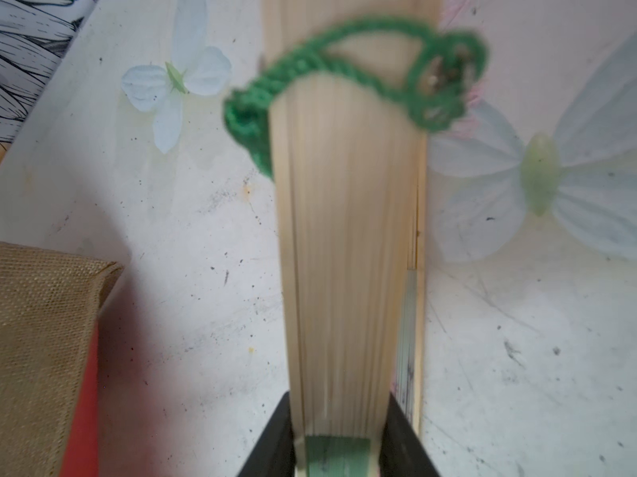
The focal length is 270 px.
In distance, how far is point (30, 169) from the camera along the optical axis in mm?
336

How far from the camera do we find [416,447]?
0.210 ft

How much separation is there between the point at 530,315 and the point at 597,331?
0.024 m

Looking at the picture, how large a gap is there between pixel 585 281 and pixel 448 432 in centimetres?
9.3

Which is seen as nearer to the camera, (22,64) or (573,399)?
(573,399)

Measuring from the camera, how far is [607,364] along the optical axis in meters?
0.100

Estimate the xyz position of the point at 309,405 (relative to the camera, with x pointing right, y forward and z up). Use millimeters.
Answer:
(-2, 66, -39)

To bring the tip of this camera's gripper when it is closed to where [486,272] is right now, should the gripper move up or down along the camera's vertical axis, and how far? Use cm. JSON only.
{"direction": "up", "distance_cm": 3.9}

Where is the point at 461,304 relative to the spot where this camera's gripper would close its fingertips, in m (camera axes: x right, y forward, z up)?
(0.063, 0.033, 0.024)

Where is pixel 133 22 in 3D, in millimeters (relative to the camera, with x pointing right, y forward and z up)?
(-151, 239, 167)

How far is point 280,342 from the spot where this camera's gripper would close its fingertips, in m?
0.092

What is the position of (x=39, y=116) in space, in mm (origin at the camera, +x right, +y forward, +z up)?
(-304, 321, 125)

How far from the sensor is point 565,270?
0.349 feet

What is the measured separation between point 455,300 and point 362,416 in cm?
8.5

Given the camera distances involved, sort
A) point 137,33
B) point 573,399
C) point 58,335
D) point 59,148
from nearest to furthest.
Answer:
point 573,399, point 58,335, point 137,33, point 59,148

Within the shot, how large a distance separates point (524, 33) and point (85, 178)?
0.361 metres

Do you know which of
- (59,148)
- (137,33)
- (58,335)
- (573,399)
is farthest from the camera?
(59,148)

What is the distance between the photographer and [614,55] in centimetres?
9.7

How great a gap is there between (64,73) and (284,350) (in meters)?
0.340

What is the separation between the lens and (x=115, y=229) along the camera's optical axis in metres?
0.262

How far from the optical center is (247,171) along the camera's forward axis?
0.615 feet

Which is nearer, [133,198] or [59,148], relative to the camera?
[133,198]

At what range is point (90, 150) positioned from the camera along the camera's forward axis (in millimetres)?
277

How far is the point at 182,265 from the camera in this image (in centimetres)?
22.1

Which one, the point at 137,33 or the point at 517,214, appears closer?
the point at 517,214

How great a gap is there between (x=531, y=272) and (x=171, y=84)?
0.871 ft

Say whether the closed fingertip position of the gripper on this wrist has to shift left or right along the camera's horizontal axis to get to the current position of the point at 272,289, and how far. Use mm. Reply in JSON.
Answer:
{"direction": "left", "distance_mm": 37}
